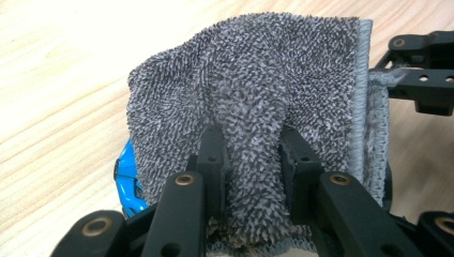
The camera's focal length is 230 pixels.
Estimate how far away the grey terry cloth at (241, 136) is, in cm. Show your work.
Real span ≈ 10.6 cm
Endpoints: (135, 150), (387, 117)
Span in pixels = √((387 − 135)² + (150 − 117)²) = 254 px
Distance from the camera = focal length × real span ÷ span in pixels = 230 × 10.6 ÷ 254 = 9.6 cm
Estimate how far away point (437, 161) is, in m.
0.16
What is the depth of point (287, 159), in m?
0.07
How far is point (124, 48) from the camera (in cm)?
18.6
